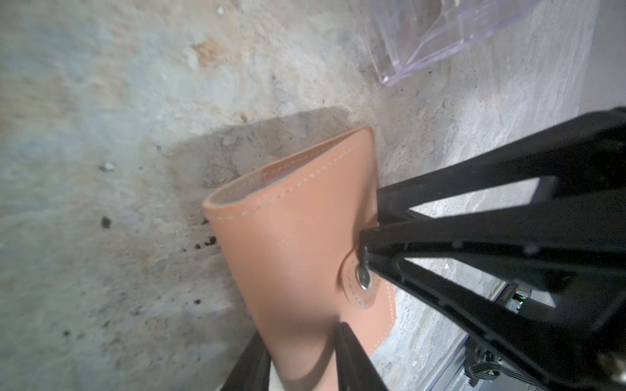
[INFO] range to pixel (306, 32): 8.3 cm
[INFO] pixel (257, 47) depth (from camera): 7.5 cm
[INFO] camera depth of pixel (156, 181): 6.6 cm
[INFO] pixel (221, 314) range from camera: 8.4 cm
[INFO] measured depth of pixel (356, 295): 10.0 cm
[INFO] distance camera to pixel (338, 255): 9.0 cm
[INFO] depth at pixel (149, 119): 6.2 cm
